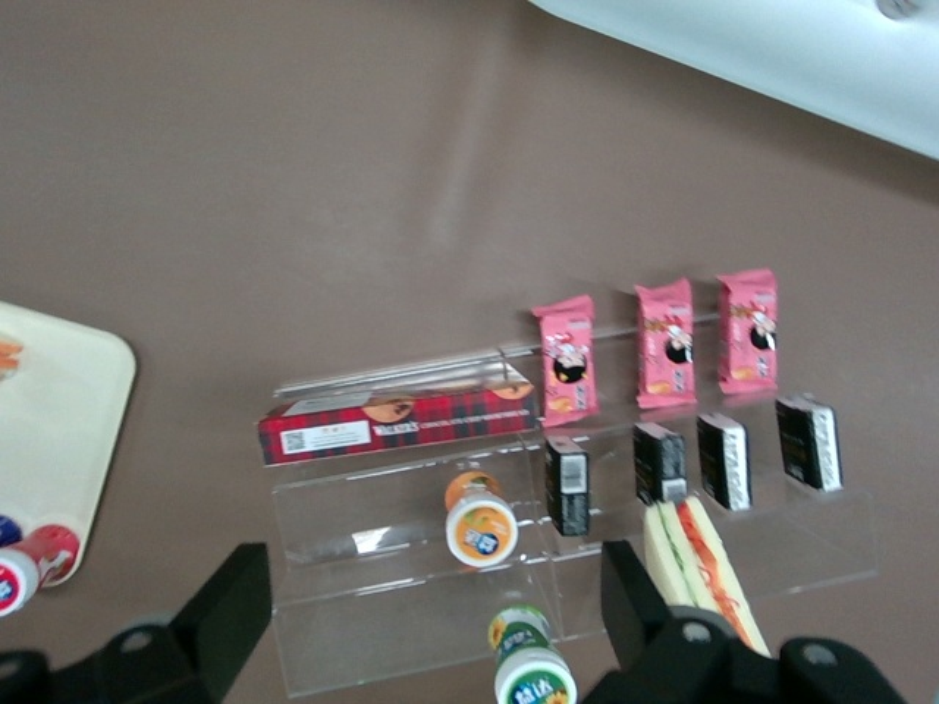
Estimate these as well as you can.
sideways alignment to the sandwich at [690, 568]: right by 0.17 m
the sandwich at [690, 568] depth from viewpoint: 0.43 m
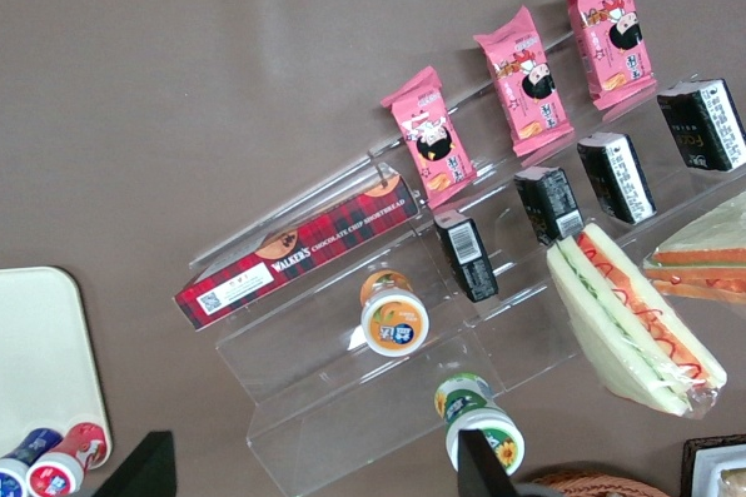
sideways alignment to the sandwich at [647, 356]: right by 0.22 m
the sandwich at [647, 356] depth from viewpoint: 0.34 m
